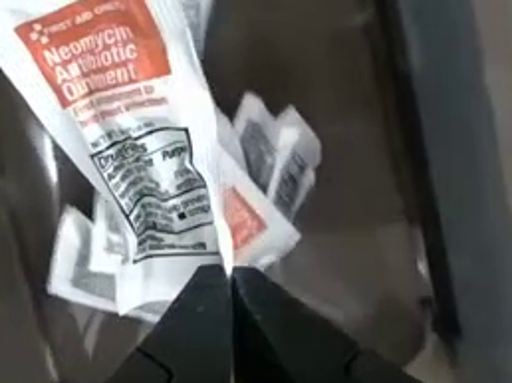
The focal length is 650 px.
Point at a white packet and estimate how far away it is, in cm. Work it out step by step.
Location: (296, 163)
Edges: (289, 215), (301, 117)
Span in the image = √((301 - 289)² + (215 - 117)²) = 99 px
True span ≈ 2.8 cm
Depth = focal length · true span / span in the image = 650 · 2.8 / 99 = 18.4 cm
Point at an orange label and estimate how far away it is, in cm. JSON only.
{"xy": [249, 233], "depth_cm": 17.7}
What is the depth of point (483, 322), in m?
0.179
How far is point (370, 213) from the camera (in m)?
0.195
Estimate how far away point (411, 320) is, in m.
0.201
